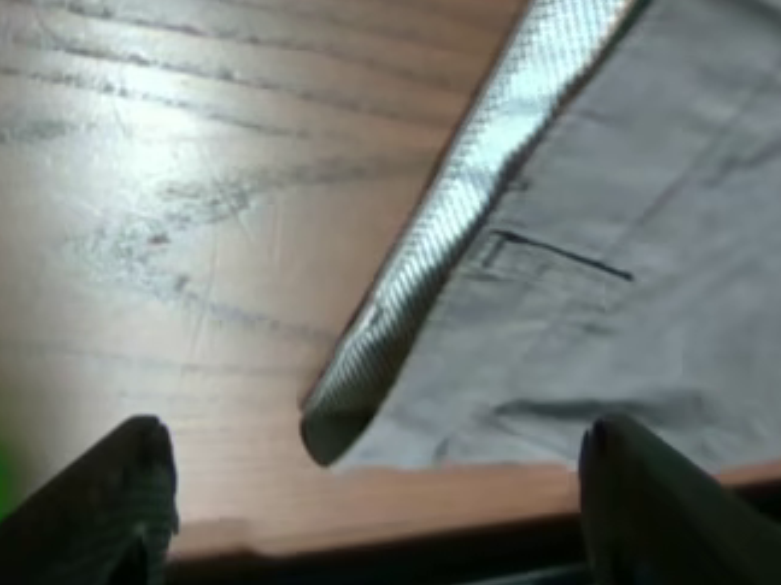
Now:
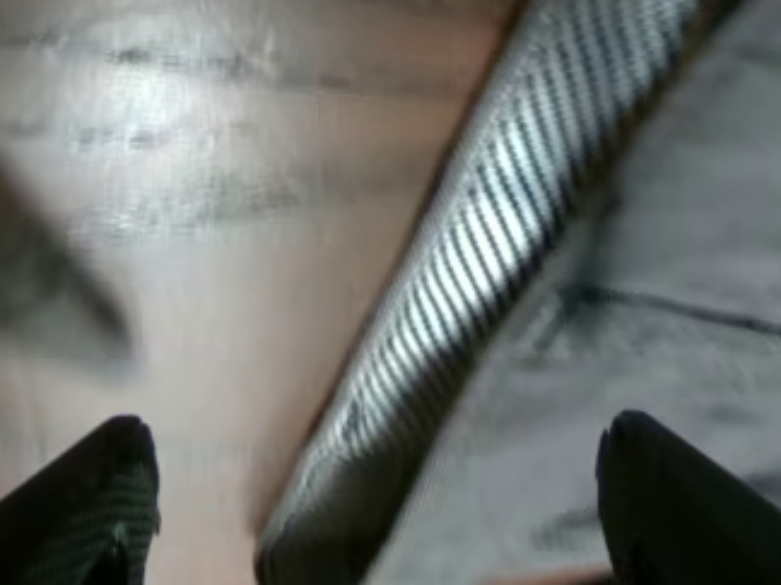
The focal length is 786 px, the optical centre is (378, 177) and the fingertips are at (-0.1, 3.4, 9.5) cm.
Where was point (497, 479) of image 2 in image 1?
[459, 348]
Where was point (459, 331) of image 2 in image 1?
[442, 257]
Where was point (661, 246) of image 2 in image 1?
[550, 213]
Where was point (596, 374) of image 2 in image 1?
[518, 289]
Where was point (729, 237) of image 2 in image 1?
[586, 210]
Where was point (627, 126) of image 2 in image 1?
[532, 146]
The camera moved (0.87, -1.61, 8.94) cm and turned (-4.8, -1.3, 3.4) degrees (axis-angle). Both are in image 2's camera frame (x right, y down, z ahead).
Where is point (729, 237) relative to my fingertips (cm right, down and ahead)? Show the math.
Same point in image 1: (586, 210)
Lens distortion: small
Without the rotation = (586, 210) rotated by (4.8, 1.3, -3.4) degrees = (605, 131)
Parallax in x = 605 - 729 = -124 px
Pixels from centre = 605 - 378 = 227 px
Depth = (focal length * move right - pixels from centre * move ahead) / parallax = (786 * 0.87 - 227 * 8.94) / (-124) = (683.82 - 2029.38) / (-124) = -1345.56 / (-124) = 10.9 cm
Right of the camera = (x - centre x) * depth / focal length = (729 - 378) * 10.9 / 786 = 4.9 cm
Down from the camera = (y - centre y) * depth / focal length = (237 - 177) * 10.9 / 786 = 0.8 cm
Offset = (right, down, depth) - fingertips = (4.9, 0.8, 10.9) - (-0.1, 3.4, 9.5) = (5.0, -2.6, 1.4) cm
Between the fingers? no
